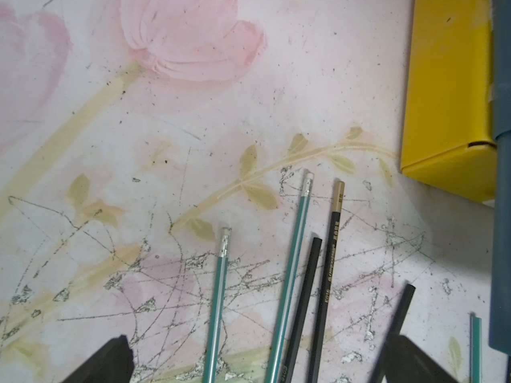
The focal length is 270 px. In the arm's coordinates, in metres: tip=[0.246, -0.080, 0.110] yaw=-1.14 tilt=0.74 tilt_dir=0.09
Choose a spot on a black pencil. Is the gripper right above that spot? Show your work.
Black pencil: pixel (300, 318)
Going straight down, the gripper lands at: (218, 312)
Error right in the image ~ 0.059 m
Error up in the image ~ -0.007 m
Image right, in the arm's axes = (cos(yaw), sin(yaw)) = (cos(-1.14), sin(-1.14)) = (0.418, -0.909)
Image up, in the arm's axes = (-sin(yaw), cos(yaw)) = (0.909, 0.418)
Move = error right * image right + error up * image up = 0.059 * (0.418, -0.909) + (-0.007) * (0.909, 0.418) = (0.018, -0.057) m
Target = tip + move = (0.246, -0.080) + (0.018, -0.057) = (0.264, -0.137) m
Distance to move = sqrt(0.018**2 + (-0.057)**2) = 0.060 m
Lined up (within 0.02 m)? 0.060 >= 0.02, so no
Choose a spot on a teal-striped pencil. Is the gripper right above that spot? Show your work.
Teal-striped pencil: pixel (290, 278)
Going straight down, the gripper lands at: (218, 312)
Error right in the image ~ 0.053 m
Error up in the image ~ 0.019 m
Image right, in the arm's axes = (cos(yaw), sin(yaw)) = (cos(-1.14), sin(-1.14)) = (0.418, -0.909)
Image up, in the arm's axes = (-sin(yaw), cos(yaw)) = (0.909, 0.418)
Move = error right * image right + error up * image up = 0.053 * (0.418, -0.909) + 0.019 * (0.909, 0.418) = (0.039, -0.040) m
Target = tip + move = (0.246, -0.080) + (0.039, -0.040) = (0.285, -0.120) m
Distance to move = sqrt(0.039**2 + (-0.040)**2) = 0.056 m
Lined up (within 0.02 m)? 0.056 >= 0.02, so no
